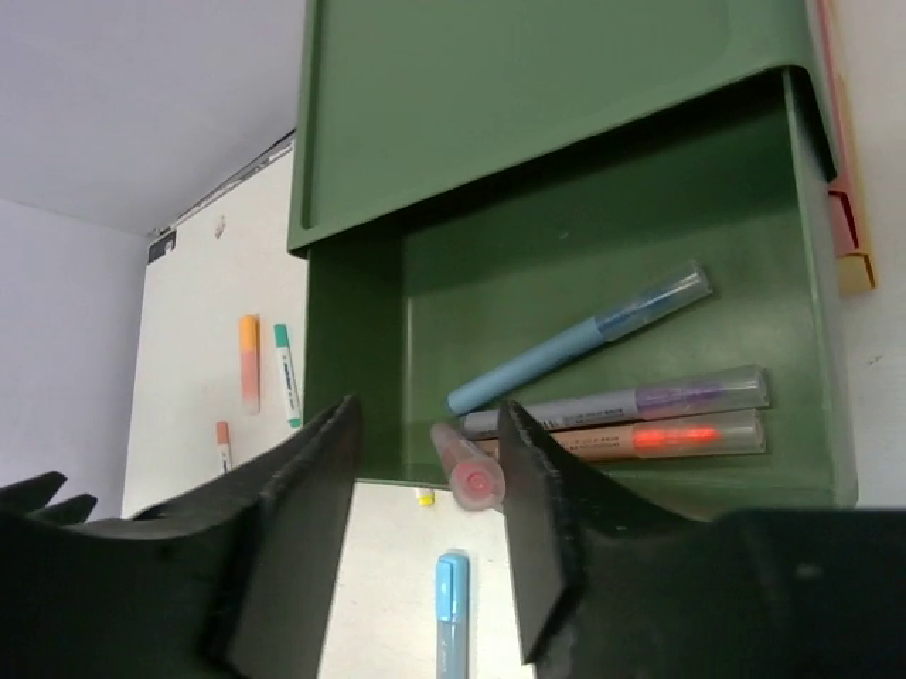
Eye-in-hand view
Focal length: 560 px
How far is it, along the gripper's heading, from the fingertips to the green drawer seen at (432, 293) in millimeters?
108

